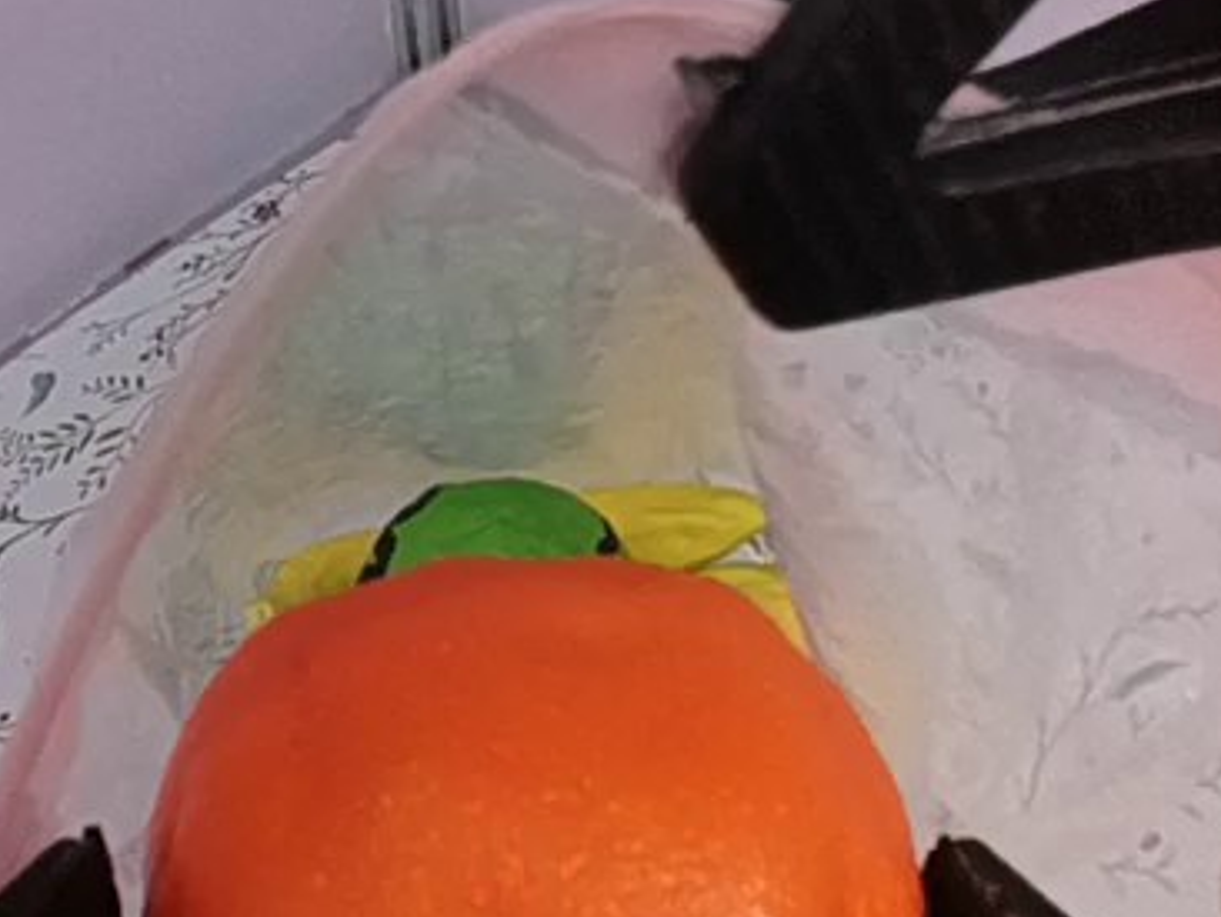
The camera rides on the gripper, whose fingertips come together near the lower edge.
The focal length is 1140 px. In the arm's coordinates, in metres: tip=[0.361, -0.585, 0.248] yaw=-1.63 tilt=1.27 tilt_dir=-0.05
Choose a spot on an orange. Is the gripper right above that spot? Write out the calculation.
Orange: at (535, 855)
Going straight down, the gripper lands at: (516, 908)
Gap right in the picture: about 0.003 m
Gap up in the picture: about -0.006 m (as if seen from straight overhead; perspective puts the point's pixel above the landing spot)
Picture right, in the arm's axes = (cos(yaw), sin(yaw)) = (cos(-1.63), sin(-1.63)) = (-0.059, -0.998)
Picture up, in the arm's axes = (-sin(yaw), cos(yaw)) = (0.998, -0.059)
Move = gap right * picture right + gap up * picture up = 0.003 * (-0.059, -0.998) + (-0.006) * (0.998, -0.059) = (-0.006, -0.003) m
Target = tip + move = (0.361, -0.585) + (-0.006, -0.003) = (0.355, -0.588) m
Distance to move = sqrt((-0.006)^2 + (-0.003)^2) = 0.007 m
Lined up (within 0.02 m)? 0.007 < 0.02, so yes
